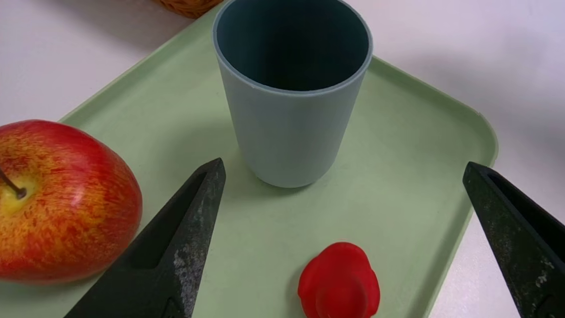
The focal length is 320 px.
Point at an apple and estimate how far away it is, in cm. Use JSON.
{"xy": [59, 200], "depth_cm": 13.8}
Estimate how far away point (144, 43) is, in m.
0.28
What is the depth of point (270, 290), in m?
0.19
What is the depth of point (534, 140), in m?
0.27
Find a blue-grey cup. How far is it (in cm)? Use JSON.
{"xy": [290, 100], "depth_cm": 13.1}
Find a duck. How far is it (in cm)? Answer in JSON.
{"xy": [339, 290], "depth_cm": 15.5}
